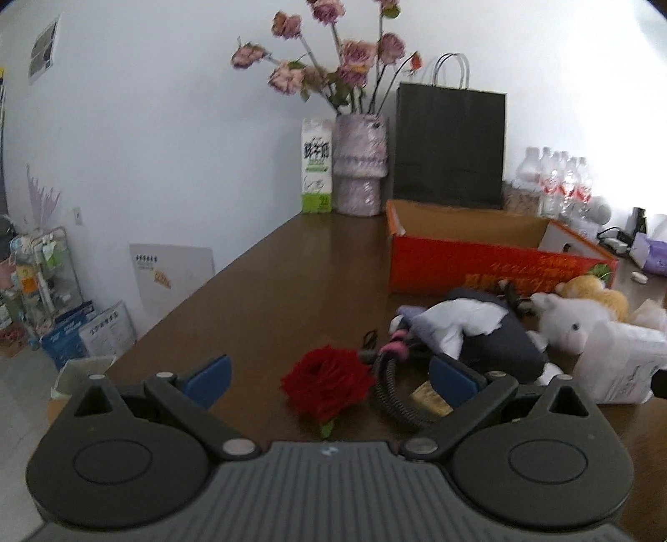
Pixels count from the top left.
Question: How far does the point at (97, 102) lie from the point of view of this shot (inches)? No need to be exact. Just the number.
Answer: 33

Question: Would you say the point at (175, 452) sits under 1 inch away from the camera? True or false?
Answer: false

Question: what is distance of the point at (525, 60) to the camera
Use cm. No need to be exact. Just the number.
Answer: 54

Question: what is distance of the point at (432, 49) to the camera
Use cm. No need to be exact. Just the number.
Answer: 60

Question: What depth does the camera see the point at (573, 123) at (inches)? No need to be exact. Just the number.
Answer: 23

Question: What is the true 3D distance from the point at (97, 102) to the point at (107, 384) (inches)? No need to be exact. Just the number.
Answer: 55

